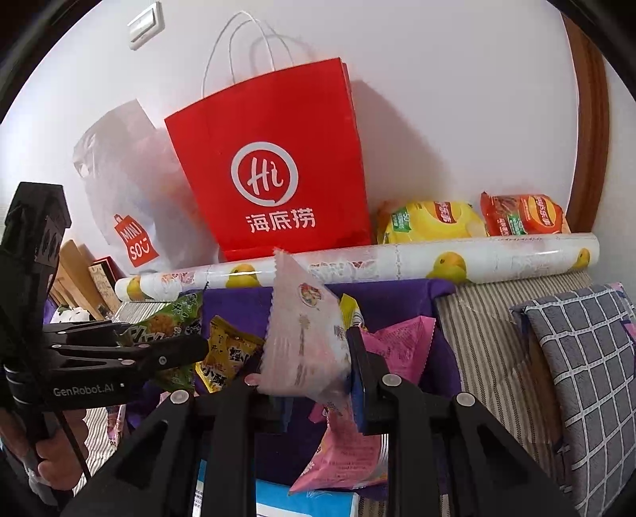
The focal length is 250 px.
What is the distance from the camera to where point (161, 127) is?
1.033 ft

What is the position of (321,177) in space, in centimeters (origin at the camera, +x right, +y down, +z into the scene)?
(-0.2, -10.5, 26.3)

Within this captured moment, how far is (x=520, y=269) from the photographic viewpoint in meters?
0.235

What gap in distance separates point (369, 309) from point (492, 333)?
0.147 m

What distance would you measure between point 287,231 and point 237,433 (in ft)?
0.931

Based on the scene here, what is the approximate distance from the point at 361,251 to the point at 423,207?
0.138 metres

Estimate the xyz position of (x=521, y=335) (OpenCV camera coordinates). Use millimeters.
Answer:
(223, 73, 202)

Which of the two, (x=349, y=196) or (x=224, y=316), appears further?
(x=224, y=316)

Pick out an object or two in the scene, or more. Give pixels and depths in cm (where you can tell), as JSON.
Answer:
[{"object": "checked cushion", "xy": [584, 358]}, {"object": "pale pink packet", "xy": [306, 338], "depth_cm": 8.8}, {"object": "duck-print roll", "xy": [398, 258], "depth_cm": 26.3}, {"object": "yellow packet", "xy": [229, 354], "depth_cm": 22.2}, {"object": "red paper bag", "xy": [274, 179], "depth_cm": 26.8}, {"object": "white Miniso bag", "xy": [131, 206], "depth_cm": 27.5}]

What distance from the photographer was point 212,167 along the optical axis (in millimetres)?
265

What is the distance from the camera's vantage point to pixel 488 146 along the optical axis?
0.977 feet

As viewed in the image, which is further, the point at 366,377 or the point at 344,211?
the point at 344,211

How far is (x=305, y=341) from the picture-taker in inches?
3.40

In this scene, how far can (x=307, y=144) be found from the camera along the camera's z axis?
23.8 cm

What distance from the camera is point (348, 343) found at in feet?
0.344

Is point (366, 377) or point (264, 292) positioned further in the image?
point (264, 292)

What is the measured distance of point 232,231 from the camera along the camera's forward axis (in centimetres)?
33.3

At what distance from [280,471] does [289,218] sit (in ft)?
0.918
